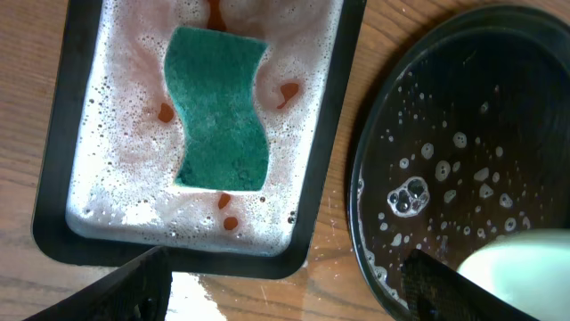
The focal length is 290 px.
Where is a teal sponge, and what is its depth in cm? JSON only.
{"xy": [212, 58], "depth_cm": 20.4}
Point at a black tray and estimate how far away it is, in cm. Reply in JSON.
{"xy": [74, 250], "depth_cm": 19.6}
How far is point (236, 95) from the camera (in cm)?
21.4
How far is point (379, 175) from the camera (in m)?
0.279
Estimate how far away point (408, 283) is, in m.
0.093
